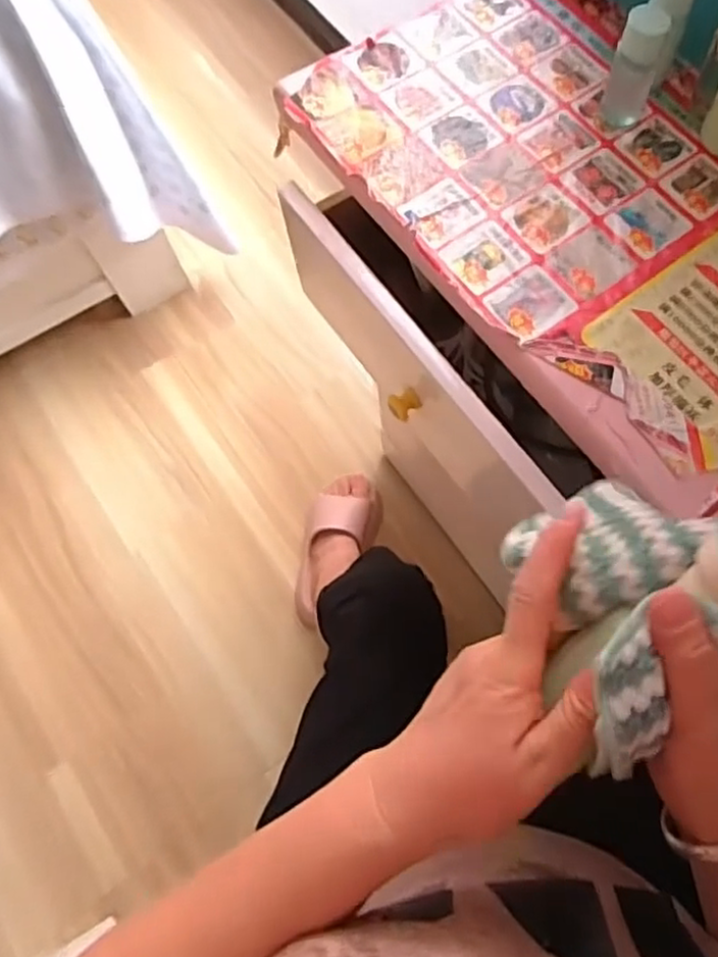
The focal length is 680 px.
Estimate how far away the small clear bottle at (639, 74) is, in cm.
45.7
